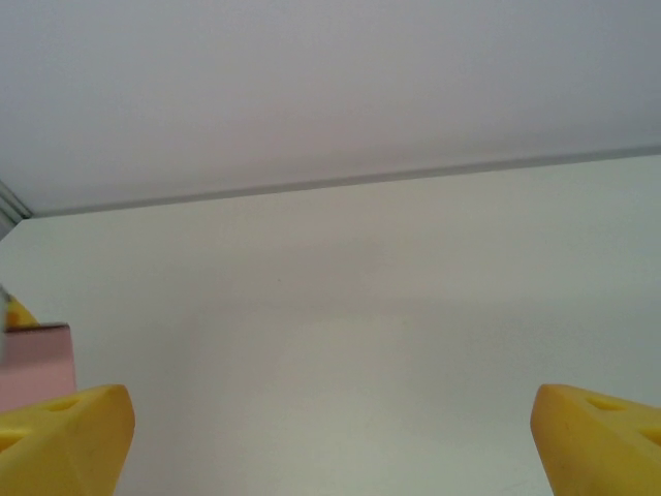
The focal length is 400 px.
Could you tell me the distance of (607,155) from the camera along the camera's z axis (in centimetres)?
49.6

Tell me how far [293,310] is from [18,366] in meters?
0.259

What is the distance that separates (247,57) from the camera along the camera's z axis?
1.643 ft

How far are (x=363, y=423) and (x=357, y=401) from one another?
1.9cm

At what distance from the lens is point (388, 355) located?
37.0cm

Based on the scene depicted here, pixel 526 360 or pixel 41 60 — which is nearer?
pixel 526 360

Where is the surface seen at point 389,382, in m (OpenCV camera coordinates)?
(0.050, 0.118, 0.352)

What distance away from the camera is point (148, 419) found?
38.7cm

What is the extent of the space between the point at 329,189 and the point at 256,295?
0.640 ft

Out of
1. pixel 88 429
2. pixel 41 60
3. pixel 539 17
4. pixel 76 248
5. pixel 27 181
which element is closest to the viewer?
pixel 88 429

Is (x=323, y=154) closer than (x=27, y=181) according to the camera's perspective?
Yes

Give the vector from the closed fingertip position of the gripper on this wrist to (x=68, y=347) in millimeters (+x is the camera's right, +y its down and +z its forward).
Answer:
(-149, 21, 131)

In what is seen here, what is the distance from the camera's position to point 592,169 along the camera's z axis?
1.514ft

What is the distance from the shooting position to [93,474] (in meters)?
0.079

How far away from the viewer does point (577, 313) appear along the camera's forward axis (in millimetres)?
347

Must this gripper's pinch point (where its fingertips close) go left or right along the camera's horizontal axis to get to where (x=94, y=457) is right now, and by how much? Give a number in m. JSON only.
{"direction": "left", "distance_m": 0.048}

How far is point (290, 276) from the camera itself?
47.6 centimetres

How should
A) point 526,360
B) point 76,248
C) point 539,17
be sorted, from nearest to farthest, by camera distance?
point 526,360 < point 539,17 < point 76,248

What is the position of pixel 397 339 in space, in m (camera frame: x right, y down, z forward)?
(0.061, 0.086, 0.380)

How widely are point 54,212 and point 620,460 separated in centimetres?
93.2

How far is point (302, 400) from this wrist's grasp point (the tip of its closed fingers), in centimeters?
28.8

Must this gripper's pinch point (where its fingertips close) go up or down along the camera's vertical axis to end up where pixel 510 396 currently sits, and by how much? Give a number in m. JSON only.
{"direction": "down", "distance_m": 0.081}

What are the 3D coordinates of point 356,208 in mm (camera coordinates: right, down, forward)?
(32, -52, 531)

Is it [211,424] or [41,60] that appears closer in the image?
[211,424]

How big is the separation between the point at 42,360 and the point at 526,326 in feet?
1.164

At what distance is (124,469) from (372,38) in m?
0.504

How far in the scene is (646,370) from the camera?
0.300 metres
